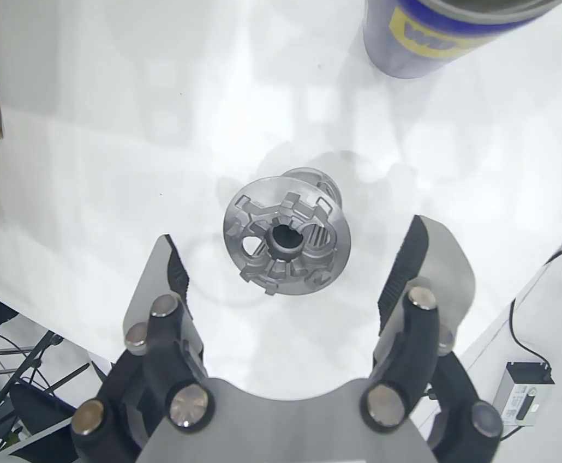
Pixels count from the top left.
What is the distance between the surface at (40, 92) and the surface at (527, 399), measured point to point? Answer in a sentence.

It's about 1299 mm.

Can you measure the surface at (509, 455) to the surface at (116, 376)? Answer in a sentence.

It comes to 1724 mm.

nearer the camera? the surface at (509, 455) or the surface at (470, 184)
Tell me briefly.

Closer: the surface at (470, 184)

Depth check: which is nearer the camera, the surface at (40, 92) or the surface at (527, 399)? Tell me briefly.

Should be the surface at (40, 92).

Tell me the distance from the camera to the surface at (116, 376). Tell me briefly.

Roughly 80 mm.

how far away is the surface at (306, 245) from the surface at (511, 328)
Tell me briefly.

992 mm or so.

